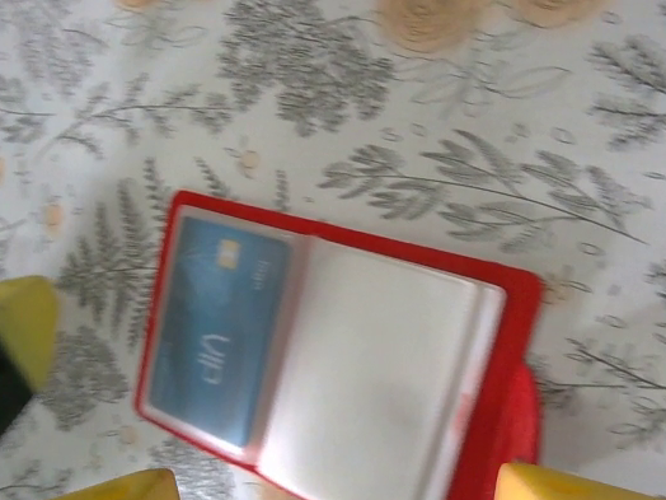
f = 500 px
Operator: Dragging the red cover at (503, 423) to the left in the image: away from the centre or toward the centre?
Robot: toward the centre
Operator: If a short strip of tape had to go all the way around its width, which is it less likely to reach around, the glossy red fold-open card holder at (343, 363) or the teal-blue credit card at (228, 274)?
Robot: the glossy red fold-open card holder
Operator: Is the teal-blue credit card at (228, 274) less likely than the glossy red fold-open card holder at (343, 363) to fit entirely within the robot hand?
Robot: no
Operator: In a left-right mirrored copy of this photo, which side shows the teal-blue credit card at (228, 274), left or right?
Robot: right
